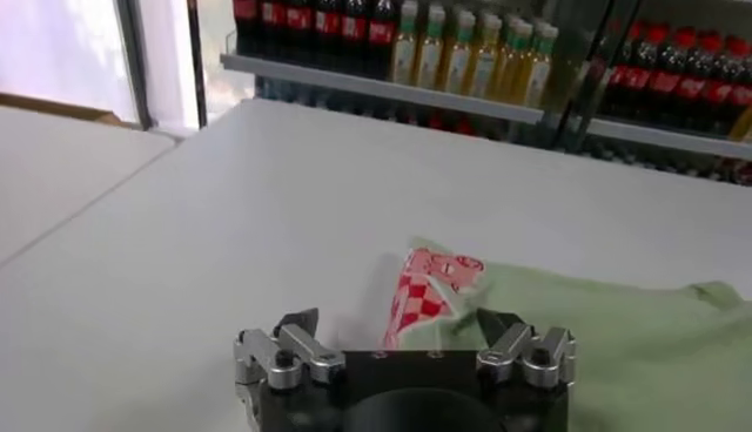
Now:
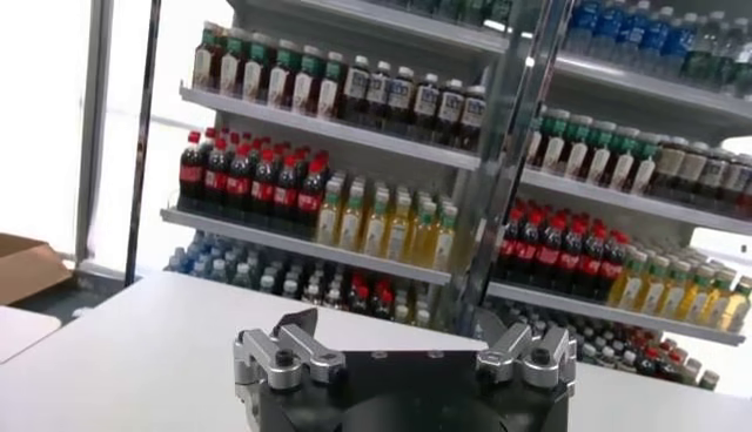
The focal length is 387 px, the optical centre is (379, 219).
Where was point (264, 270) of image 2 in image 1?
hidden
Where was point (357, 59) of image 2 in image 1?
out of view
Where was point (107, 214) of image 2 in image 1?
[160, 78]
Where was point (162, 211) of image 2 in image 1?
[222, 57]
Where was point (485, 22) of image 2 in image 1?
out of view
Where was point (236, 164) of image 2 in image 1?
out of view
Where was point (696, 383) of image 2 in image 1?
out of view
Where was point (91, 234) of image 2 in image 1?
[149, 97]
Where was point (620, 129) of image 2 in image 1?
out of view
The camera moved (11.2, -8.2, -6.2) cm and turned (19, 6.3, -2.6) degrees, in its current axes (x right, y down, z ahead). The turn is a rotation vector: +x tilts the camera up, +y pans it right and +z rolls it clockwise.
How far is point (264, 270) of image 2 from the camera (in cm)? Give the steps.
Match in image 1: hidden, so can't triangulate
Depth by eye ≈ 124.4 cm
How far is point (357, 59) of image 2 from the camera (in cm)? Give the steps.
Match in image 1: out of view, so can't triangulate
Depth by eye ≈ 109.6 cm
